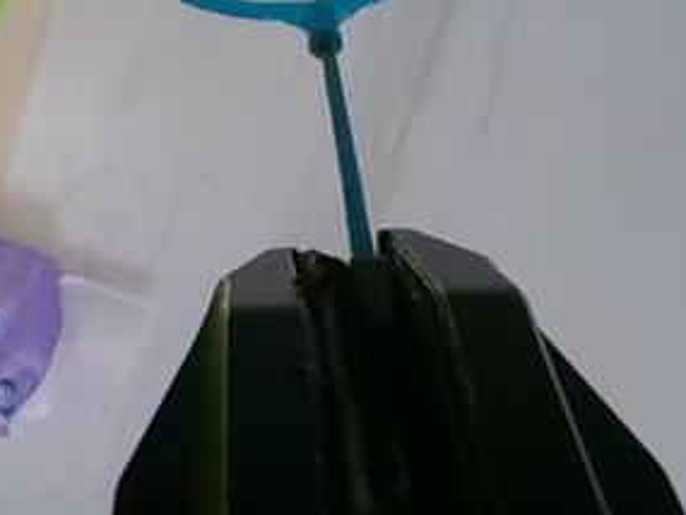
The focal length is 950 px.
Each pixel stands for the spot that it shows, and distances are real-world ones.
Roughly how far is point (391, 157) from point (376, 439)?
0.611 meters

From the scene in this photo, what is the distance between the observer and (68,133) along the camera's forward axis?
0.673m

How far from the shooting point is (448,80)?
67.2 centimetres

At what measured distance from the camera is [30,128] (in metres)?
0.670

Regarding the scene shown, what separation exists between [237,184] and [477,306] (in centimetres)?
62.9

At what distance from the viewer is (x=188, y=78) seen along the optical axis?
0.678 meters

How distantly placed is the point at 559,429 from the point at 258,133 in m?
0.638

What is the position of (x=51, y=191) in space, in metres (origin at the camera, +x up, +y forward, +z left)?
(0.049, 0.678, 0.216)

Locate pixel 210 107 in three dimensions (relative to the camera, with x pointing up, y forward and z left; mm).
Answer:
(110, 683, 97)

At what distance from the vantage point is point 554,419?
0.217ft

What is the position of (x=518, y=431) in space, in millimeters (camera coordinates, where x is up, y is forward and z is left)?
(-12, 64, -11)

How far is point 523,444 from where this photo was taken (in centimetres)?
6.4

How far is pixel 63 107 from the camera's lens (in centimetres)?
67.0

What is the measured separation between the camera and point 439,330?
72 millimetres

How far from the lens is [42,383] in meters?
0.701
